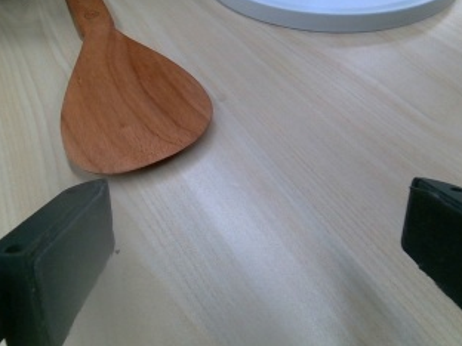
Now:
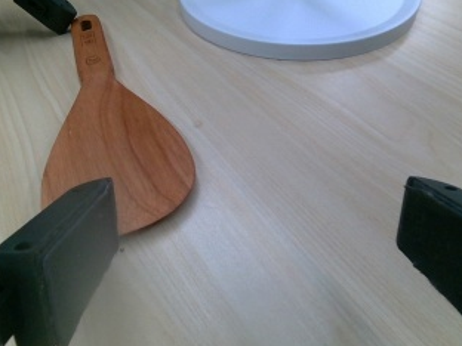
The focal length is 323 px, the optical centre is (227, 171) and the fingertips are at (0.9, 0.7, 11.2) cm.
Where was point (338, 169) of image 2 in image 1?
[375, 150]
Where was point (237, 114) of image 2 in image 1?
[264, 89]
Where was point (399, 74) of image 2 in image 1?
[443, 49]
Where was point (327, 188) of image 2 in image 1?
[363, 171]
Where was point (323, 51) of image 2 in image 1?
[359, 21]
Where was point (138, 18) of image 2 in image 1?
out of view
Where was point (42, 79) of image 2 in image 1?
[56, 46]
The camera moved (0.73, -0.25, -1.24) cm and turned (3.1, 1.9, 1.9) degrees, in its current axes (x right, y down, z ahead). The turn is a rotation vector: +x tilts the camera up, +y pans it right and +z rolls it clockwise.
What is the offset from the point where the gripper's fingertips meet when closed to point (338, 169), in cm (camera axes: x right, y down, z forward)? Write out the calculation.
Match in image 1: (375, 150)
Lens distortion: small
With the camera's turn undone = (375, 150) rotated by (-3.1, -1.9, -1.9) degrees = (361, 163)
Disparity in x = 361 − 338 = 23 px
Pixels from centre = 361 − 227 = 134 px
Depth = (focal length × move right − pixels from centre × move ahead) ÷ disparity = (323 × 0.73 − 134 × (-1.24)) ÷ 23 = (235.79 − (-166.16)) ÷ 23 = 401.95 ÷ 23 = 17.5 cm
Right of the camera = (x − centre x) × depth ÷ focal length = (338 − 227) × 17.5 ÷ 323 = 6.0 cm
Down from the camera = (y − centre y) × depth ÷ focal length = (169 − 171) × 17.5 ÷ 323 = -0.1 cm
From the fingertips = (right, down, depth) − fingertips = (6.0, -0.1, 17.5) − (0.9, 0.7, 11.2) = (5.1, -0.8, 6.3) cm
Would closing now pinch that exact spot? no
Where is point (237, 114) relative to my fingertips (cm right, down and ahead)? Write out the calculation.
Match in image 1: (264, 89)
Lens distortion: small
With the camera's turn undone = (264, 89) rotated by (-3.1, -1.9, -1.9) degrees = (250, 107)
Disparity in x = 250 − 237 = 13 px
Pixels from centre = 250 − 227 = 23 px
Depth = (focal length × move right − pixels from centre × move ahead) ÷ disparity = (323 × 0.73 − 23 × (-1.24)) ÷ 13 = (235.79 − (-28.52)) ÷ 13 = 264.31 ÷ 13 = 20.3 cm
Right of the camera = (x − centre x) × depth ÷ focal length = (237 − 227) × 20.3 ÷ 323 = 0.6 cm
Down from the camera = (y − centre y) × depth ÷ focal length = (114 − 171) × 20.3 ÷ 323 = -3.6 cm
From the fingertips = (right, down, depth) − fingertips = (0.6, -3.6, 20.3) − (0.9, 0.7, 11.2) = (-0.3, -4.3, 9.1) cm
Would closing now pinch that exact spot? no
